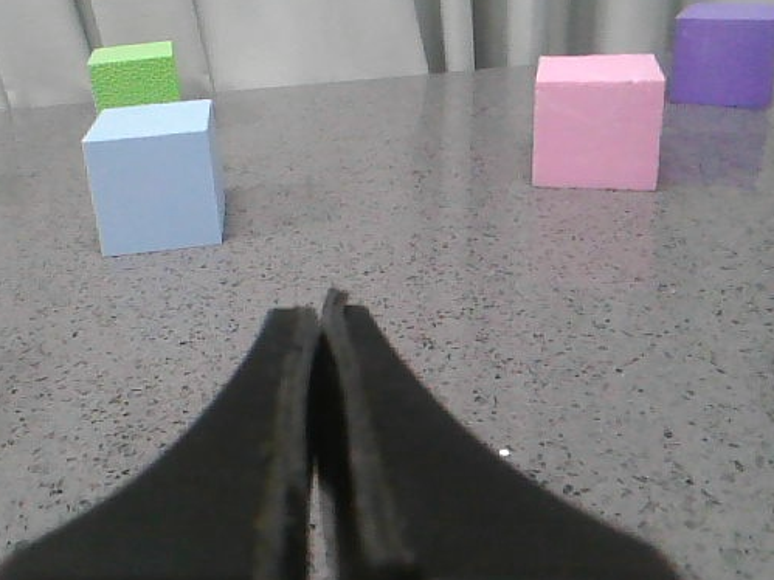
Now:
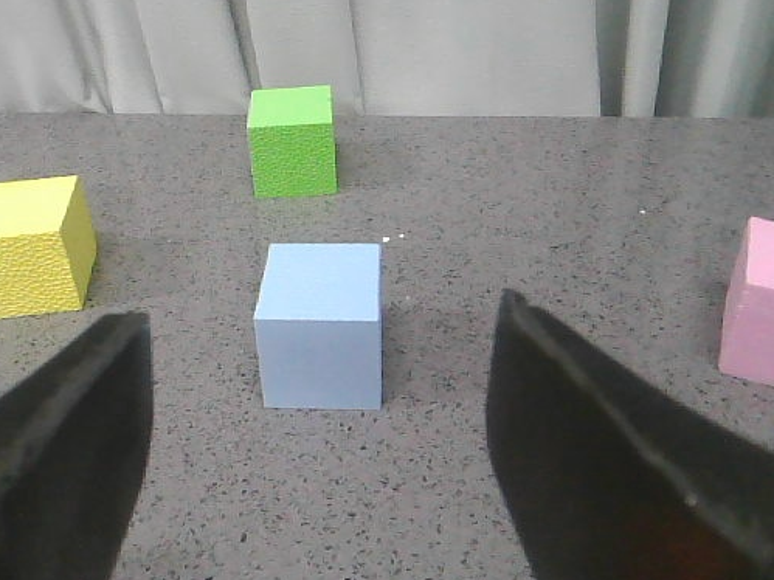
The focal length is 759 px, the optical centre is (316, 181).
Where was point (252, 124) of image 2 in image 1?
[92, 64]
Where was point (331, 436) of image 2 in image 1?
[171, 265]
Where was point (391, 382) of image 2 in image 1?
[234, 228]
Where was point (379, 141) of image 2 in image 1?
[226, 104]
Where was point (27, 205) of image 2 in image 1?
out of view
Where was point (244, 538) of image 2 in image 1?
[75, 334]
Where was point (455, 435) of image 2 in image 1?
[294, 248]
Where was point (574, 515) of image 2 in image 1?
on the gripper
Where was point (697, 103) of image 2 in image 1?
[509, 57]
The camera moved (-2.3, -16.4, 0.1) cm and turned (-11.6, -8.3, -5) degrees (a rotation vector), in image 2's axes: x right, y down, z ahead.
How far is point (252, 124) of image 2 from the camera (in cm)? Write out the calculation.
Match in image 1: (92, 64)
Lens distortion: small
Without the rotation = (92, 64) rotated by (11.6, 8.3, 5) degrees = (217, -110)
Disparity in y = -110 - 124 = -234 px
Pixels from centre = -110 - 181 = -291 px
Depth = (focal length * move down - pixels from centre * move ahead) / disparity = (759 * (-16.4) - (-291) * 0.1) / (-234) = (-12447.6 - (-29.1)) / (-234) = -12418.5 / (-234) = 53.1 cm
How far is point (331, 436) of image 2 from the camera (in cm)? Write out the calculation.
Match in image 1: (171, 265)
Lens distortion: small
Without the rotation = (171, 265) rotated by (11.6, 8.3, 5) degrees = (283, 103)
Disparity in y = 103 - 436 = -333 px
Pixels from centre = 103 - 181 = -78 px
Depth = (focal length * move down - pixels from centre * move ahead) / disparity = (759 * (-16.4) - (-78) * 0.1) / (-333) = (-12447.6 - (-7.8)) / (-333) = -12439.8 / (-333) = 37.4 cm
